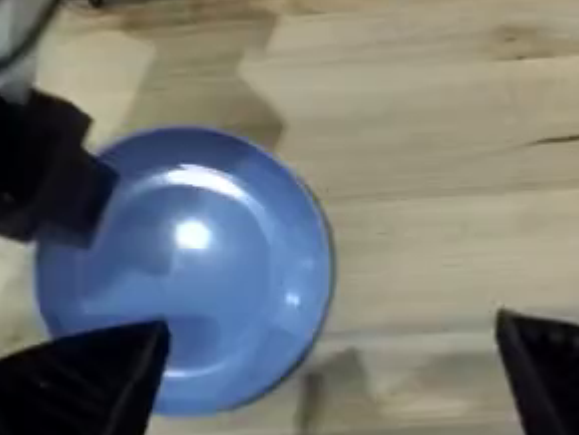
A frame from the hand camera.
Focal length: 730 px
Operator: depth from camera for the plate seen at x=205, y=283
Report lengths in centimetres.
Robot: Somewhere near 46.7 cm.
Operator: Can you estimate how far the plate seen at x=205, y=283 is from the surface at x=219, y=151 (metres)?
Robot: That's roughly 0.084 m.
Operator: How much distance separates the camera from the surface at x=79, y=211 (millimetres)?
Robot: Around 358 mm.
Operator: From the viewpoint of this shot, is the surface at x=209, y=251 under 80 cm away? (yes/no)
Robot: yes
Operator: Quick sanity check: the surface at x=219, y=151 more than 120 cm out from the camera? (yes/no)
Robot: no
